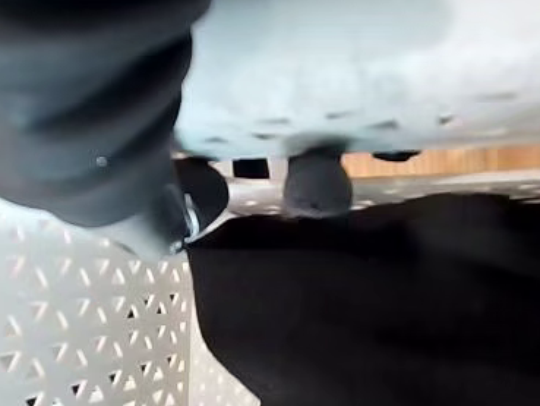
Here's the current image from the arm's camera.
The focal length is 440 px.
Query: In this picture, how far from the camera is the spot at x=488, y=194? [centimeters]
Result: 14.3 cm
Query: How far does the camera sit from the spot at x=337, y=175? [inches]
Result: 3.8 in
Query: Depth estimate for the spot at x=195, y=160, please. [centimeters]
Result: 10.8 cm
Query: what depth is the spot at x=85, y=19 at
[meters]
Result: 0.043 m
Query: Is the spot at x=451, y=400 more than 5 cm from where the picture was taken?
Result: yep
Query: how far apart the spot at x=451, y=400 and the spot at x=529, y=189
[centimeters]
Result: 6.6 cm
